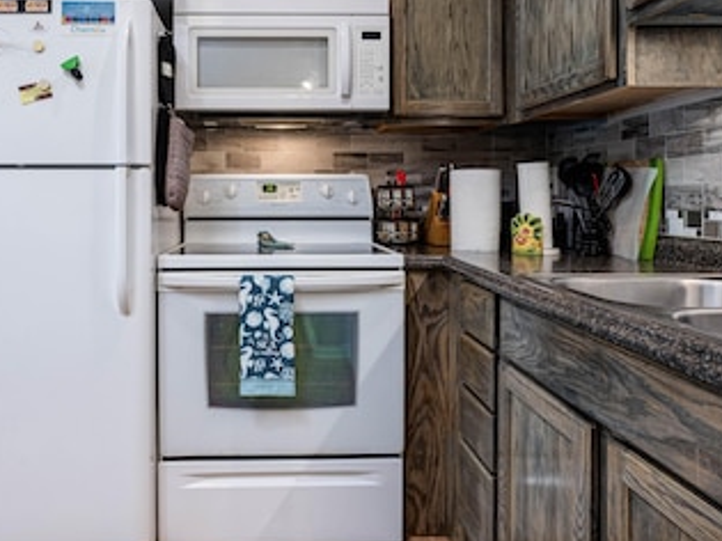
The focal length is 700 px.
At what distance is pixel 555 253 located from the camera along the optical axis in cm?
241

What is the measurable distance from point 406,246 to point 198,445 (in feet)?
3.58

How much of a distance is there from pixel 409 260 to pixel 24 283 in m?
1.14

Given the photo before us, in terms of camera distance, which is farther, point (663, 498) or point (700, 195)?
point (700, 195)

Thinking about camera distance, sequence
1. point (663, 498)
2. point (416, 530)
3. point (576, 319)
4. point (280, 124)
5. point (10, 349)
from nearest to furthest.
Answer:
point (663, 498), point (576, 319), point (10, 349), point (416, 530), point (280, 124)

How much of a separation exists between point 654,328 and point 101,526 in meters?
1.64

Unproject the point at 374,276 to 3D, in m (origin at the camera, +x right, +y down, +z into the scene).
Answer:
(0.03, 0.01, 2.15)

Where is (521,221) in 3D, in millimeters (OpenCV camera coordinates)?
(521, -172, 2419)

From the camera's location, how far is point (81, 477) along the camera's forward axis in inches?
78.3

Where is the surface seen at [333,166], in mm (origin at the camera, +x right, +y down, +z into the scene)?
(-121, -429, 2845)

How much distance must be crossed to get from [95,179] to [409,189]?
1.33 metres

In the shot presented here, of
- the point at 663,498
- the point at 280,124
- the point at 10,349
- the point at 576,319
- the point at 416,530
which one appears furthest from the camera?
the point at 280,124

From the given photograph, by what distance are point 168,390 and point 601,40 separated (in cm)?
153

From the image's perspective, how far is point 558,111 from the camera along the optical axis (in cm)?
226

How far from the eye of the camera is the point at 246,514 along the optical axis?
85.2 inches

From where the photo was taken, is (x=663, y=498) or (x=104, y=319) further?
(x=104, y=319)

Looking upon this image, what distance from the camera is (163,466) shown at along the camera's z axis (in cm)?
212

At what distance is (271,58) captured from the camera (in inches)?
96.0

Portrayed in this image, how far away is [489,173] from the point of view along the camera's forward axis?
2.49 meters

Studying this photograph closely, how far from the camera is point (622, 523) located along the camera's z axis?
119cm

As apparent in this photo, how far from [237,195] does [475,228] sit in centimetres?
88

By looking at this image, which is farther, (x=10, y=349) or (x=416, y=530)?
(x=416, y=530)

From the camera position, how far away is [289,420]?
2163 millimetres
